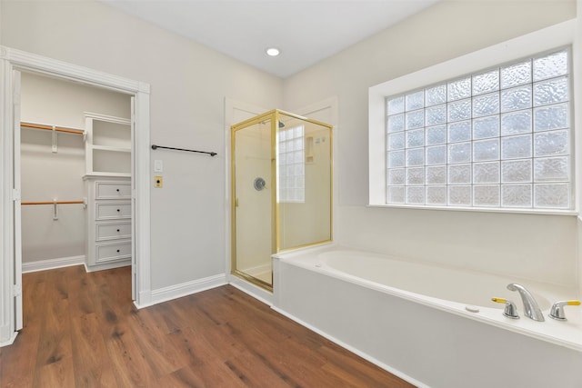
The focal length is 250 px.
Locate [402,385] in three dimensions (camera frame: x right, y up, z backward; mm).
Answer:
(580, -999, -1289)

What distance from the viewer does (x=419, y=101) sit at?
2.34 m

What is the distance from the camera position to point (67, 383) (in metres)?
1.31

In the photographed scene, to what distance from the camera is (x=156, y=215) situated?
2.28 m

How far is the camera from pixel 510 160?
6.01ft

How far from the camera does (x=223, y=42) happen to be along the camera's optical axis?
8.34 ft

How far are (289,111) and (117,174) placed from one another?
2393 mm

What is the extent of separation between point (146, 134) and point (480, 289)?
2.90 metres

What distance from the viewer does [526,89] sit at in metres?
1.79

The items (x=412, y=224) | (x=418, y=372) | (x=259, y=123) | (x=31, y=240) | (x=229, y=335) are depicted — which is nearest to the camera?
(x=418, y=372)

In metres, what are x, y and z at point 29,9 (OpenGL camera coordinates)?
(-1.82, 1.28, -1.72)

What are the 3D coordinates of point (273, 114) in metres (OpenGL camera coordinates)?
(-0.17, 0.76, -2.38)

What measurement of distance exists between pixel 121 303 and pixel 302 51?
3062mm

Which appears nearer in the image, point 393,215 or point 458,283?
point 458,283

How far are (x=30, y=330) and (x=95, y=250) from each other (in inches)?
57.6

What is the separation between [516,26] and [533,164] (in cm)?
93

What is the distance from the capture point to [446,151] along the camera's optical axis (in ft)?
7.09

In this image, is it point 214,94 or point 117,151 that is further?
point 117,151

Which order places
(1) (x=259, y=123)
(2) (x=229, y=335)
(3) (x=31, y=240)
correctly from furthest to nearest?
(3) (x=31, y=240) > (1) (x=259, y=123) > (2) (x=229, y=335)

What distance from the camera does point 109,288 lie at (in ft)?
8.48

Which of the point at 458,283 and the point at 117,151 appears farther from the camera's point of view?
the point at 117,151

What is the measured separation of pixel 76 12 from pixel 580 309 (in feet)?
12.0

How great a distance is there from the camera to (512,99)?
1838 millimetres
